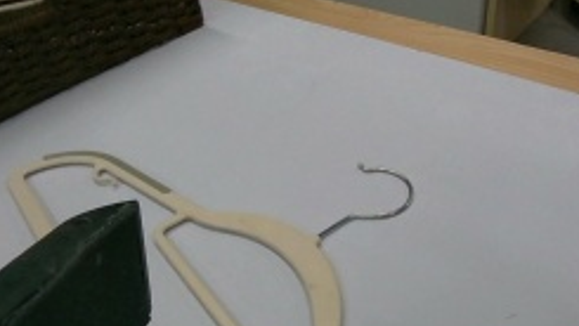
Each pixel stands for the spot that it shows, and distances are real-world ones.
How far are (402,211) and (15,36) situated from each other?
34.6 centimetres

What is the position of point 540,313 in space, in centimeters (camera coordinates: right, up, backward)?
(12.6, -7.6, -24.5)

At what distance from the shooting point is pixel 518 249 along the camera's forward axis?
0.28 m

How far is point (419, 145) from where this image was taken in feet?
1.19

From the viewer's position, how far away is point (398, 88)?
42.6 centimetres

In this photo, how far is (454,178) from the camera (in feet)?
1.09

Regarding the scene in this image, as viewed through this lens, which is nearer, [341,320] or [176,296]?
[341,320]

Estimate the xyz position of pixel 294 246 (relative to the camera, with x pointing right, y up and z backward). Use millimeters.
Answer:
(3, -50, -302)

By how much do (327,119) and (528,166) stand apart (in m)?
0.15

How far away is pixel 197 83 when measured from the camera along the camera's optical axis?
0.47 metres

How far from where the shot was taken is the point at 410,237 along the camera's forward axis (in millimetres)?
297

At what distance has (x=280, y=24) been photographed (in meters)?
0.55

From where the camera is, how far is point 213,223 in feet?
1.07

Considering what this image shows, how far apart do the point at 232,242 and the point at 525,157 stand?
0.20 metres

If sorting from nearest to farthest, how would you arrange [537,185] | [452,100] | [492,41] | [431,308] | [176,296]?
[431,308]
[176,296]
[537,185]
[452,100]
[492,41]

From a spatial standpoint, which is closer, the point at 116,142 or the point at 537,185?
the point at 537,185

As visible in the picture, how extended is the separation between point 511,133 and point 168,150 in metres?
0.26

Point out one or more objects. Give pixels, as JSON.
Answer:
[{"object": "table hanger", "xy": [246, 246]}]
